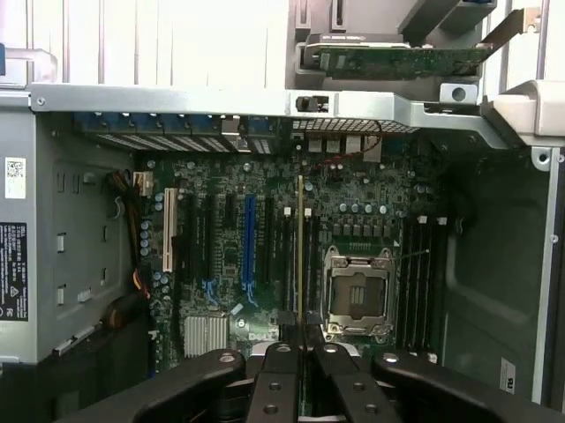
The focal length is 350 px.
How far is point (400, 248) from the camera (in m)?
0.365
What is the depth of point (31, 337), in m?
0.226
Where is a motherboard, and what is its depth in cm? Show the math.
Position in the image: (314, 228)
Endpoints: (142, 263), (432, 238)
Apparent size = √((432 − 142)² + (263 − 238)²) = 291 px
Actual size ≈ 30.6 cm
Depth = focal length × actual size ÷ apparent size = 350 × 30.6 ÷ 291 = 36.8 cm
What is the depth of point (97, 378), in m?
0.258
